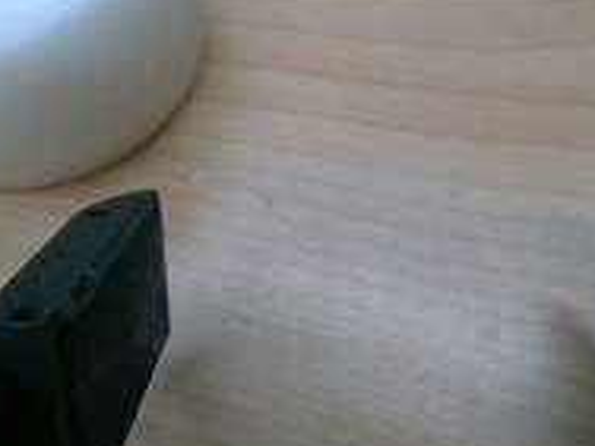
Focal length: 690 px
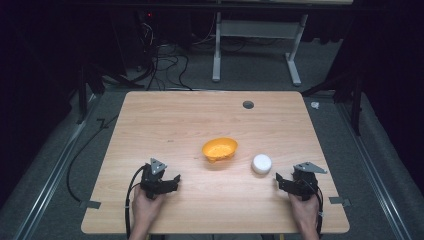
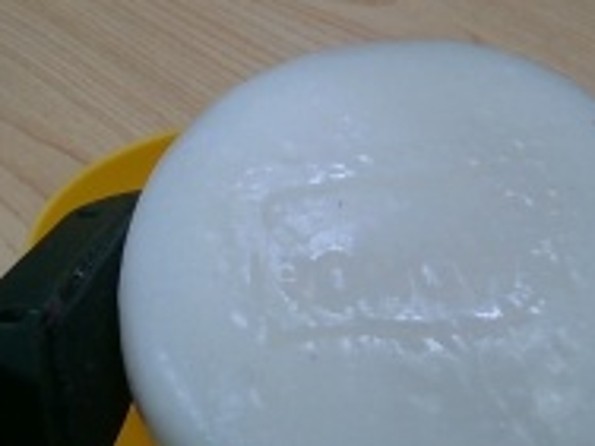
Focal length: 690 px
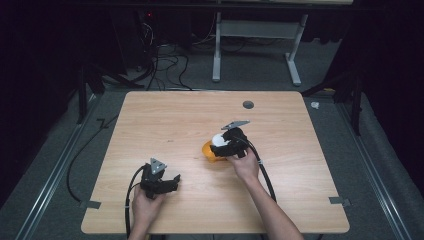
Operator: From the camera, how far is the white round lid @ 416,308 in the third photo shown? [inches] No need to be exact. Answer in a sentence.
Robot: That's 3 inches.
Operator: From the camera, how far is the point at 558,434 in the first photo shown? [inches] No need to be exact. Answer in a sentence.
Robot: I'd say 4 inches.
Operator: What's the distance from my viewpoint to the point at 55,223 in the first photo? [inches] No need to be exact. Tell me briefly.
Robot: Roughly 5 inches from the viewpoint.
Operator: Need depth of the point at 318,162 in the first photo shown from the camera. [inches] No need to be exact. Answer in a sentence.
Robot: It's 5 inches away.
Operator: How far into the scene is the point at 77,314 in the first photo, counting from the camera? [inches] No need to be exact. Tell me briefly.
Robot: About 3 inches from the camera.
